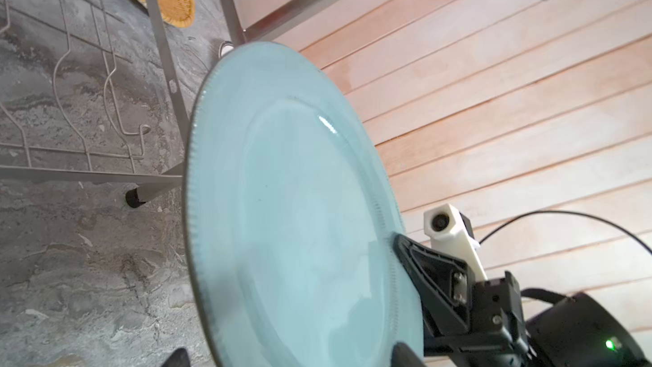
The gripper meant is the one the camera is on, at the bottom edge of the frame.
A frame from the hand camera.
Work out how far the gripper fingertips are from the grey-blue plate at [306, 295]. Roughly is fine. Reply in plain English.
61 mm in a straight line.
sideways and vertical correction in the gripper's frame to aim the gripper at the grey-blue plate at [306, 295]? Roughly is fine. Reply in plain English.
Move 10 mm to the right and 27 mm down.
